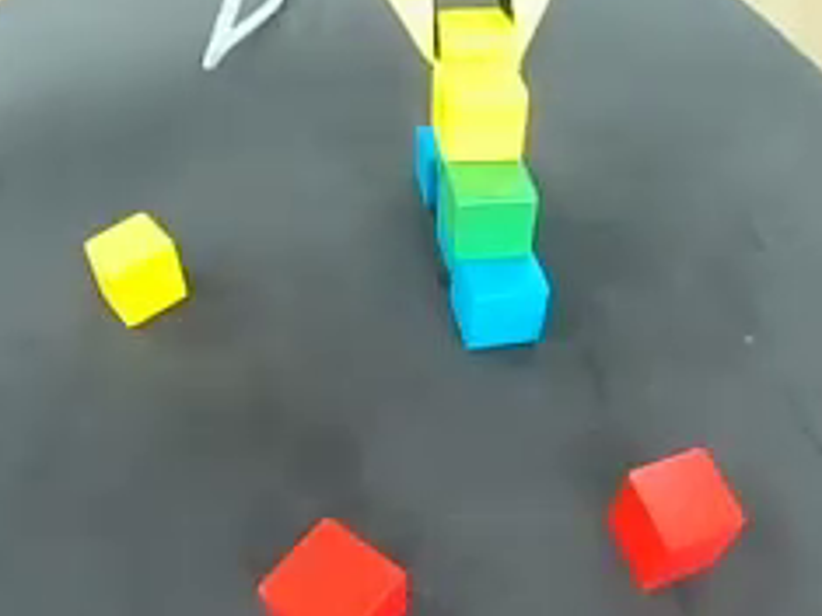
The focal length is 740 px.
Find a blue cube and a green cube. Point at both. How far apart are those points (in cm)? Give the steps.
Blue cube: at (498, 292), depth ≈ 27.1 cm
Green cube: at (487, 197), depth ≈ 25.6 cm
Gap across the image ≈ 3.3 cm
Depth gap = 27.1 − 25.6 = 1.5 cm
Total distance = √(gap across the image² + depth gap²) = √(3.3² + 1.5²) = 3.6 cm
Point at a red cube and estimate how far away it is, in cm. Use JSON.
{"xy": [334, 593], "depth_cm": 19.8}
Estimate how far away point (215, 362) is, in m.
0.286
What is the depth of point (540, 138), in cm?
38.2
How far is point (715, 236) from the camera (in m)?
0.339
